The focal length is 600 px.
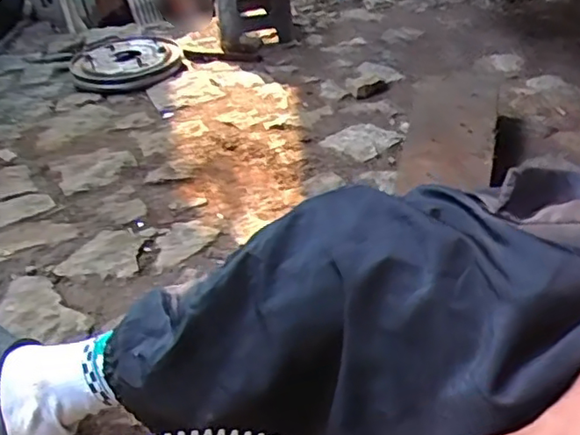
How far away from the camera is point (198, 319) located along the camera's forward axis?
53.1 centimetres

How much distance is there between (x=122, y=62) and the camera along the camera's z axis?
1.511 meters

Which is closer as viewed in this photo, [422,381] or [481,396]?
[481,396]

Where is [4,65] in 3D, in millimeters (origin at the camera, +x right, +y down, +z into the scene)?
(-764, -408, 1618)

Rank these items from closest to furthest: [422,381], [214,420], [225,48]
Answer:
[422,381] < [214,420] < [225,48]

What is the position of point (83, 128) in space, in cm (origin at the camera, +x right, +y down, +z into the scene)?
(-45.7, -19.7, 133.7)

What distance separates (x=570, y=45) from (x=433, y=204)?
4.502ft

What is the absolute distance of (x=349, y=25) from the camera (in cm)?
181.4

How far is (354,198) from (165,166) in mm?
796

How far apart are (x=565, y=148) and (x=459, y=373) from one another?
3.066ft

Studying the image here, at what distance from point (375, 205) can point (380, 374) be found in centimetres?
12.7

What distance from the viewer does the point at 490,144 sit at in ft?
3.545

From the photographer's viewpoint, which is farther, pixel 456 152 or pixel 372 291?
pixel 456 152

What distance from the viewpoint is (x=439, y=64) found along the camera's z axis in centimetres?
149.1

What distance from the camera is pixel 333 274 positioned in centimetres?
45.5

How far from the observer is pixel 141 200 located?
1116 mm

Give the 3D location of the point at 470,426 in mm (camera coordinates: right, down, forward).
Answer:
(118, 136, 393)

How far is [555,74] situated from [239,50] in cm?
80.9

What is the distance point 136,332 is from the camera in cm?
59.7

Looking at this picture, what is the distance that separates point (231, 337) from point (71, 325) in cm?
41.8

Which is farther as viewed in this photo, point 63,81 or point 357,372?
point 63,81

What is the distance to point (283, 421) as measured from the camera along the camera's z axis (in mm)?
525

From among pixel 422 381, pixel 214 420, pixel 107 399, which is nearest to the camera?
pixel 422 381
